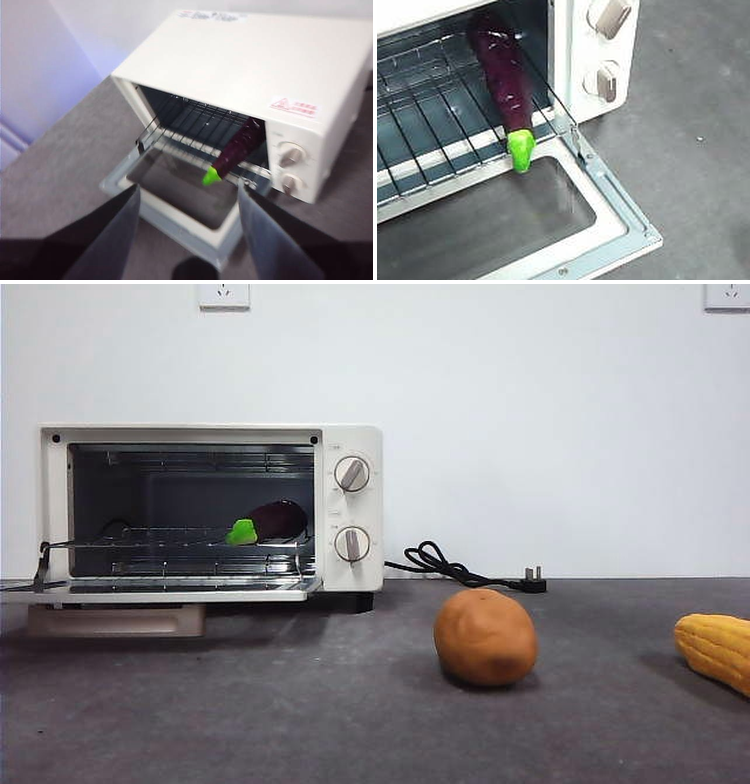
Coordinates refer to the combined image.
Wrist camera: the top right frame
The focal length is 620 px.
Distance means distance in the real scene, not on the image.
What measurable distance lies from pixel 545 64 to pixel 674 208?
176mm

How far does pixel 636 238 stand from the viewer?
493 mm

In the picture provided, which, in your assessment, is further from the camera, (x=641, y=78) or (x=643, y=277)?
(x=641, y=78)

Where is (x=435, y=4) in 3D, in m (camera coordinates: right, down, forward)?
(-0.088, -0.092, 0.428)

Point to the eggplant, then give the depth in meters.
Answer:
[502,75], 0.516 meters

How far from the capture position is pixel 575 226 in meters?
0.56

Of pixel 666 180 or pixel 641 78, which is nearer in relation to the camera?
pixel 666 180

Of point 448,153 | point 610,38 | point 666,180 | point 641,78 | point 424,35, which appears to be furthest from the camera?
point 641,78

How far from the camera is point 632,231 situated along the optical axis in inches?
19.57

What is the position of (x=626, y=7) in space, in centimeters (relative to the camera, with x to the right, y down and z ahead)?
(4.9, -10.4, 49.9)

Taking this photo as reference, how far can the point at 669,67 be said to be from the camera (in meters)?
0.69

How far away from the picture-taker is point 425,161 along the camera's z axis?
546mm

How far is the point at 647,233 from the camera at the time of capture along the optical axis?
49.6 centimetres

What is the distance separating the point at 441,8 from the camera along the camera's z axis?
42.9 cm

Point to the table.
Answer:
(738, 126)

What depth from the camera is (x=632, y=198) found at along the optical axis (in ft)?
1.89

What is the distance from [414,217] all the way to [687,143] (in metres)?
0.27

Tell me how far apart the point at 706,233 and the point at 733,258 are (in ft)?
0.10

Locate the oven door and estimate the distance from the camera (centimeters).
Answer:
[466, 248], 53.9 centimeters

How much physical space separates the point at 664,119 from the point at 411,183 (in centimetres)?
26.5
